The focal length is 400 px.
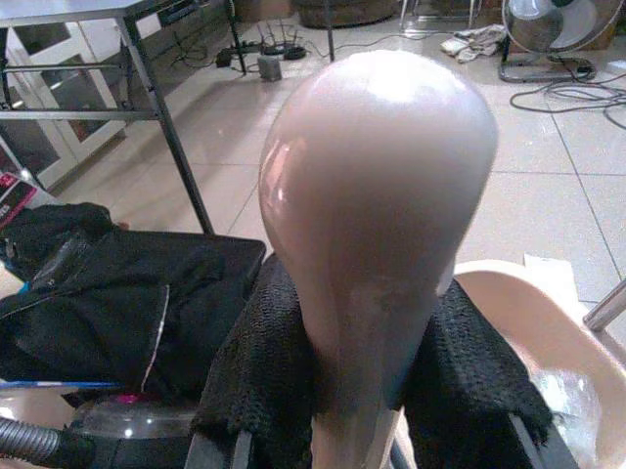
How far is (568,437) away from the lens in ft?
1.238

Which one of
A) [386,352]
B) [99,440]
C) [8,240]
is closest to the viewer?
[386,352]

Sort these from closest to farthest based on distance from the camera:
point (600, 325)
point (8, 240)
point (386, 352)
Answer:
point (386, 352) < point (600, 325) < point (8, 240)

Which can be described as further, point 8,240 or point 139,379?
point 8,240

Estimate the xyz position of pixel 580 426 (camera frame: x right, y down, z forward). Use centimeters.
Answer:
(25.4, 18.4, 38.1)

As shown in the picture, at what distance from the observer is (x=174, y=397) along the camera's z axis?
1.942ft

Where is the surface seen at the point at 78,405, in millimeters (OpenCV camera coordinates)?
(-345, 246, 574)

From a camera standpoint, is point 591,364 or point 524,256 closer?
point 591,364

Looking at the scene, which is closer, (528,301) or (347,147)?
(347,147)

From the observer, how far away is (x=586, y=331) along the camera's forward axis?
1.269 feet

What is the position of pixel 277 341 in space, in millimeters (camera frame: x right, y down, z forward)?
(-6, 17, 63)

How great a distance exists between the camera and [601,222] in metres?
1.081

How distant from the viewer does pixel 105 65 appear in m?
0.923

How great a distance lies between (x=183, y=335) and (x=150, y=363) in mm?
59

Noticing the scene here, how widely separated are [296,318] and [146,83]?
0.882 meters

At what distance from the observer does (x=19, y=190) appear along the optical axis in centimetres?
89.4

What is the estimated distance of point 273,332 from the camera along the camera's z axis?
0.064m

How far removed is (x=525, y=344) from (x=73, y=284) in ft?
2.167

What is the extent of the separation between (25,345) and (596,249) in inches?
47.96

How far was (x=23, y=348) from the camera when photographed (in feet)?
1.826

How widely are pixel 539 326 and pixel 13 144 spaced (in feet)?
4.351

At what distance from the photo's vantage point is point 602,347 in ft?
1.236

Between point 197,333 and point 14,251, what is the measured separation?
562 millimetres
